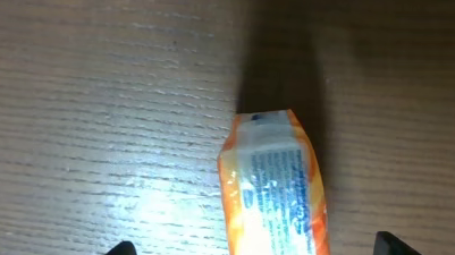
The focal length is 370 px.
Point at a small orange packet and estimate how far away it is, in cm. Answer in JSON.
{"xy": [271, 187], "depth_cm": 10.2}
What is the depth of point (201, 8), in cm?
14.4
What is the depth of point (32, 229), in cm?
16.8
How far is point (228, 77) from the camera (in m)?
0.15
